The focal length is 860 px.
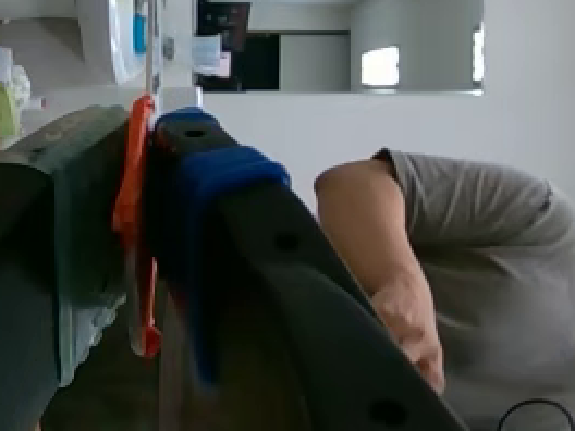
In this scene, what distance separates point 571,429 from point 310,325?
1.082 m

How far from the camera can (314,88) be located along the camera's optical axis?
8.518 feet

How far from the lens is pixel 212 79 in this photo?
247.2cm

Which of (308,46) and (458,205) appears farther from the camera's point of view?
(308,46)

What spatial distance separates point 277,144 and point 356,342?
2391 mm

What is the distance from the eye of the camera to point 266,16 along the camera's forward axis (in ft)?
8.709

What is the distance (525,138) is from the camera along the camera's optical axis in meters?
2.483

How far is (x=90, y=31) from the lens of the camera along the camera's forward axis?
6.944 ft

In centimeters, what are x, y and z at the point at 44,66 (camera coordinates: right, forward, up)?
(-65.8, 224.1, 40.3)

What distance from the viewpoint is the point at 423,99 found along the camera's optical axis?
245.6cm

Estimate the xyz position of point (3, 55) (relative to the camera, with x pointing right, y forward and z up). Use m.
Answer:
(-0.690, 1.995, 0.387)

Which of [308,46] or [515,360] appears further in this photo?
[308,46]

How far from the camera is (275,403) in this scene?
0.081 metres

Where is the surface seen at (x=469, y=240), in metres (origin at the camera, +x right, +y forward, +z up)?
(0.212, 1.030, -0.027)

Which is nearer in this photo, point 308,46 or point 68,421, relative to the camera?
point 68,421

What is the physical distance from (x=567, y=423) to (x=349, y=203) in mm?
391

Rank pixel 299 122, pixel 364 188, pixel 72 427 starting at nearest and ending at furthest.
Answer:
pixel 364 188 < pixel 72 427 < pixel 299 122

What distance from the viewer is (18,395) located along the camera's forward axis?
94mm

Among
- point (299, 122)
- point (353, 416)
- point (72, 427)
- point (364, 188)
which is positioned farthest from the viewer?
point (299, 122)

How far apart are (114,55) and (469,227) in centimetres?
136.0

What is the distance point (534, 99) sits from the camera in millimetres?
2465

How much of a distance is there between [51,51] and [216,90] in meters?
0.494

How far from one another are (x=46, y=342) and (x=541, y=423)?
1.053m
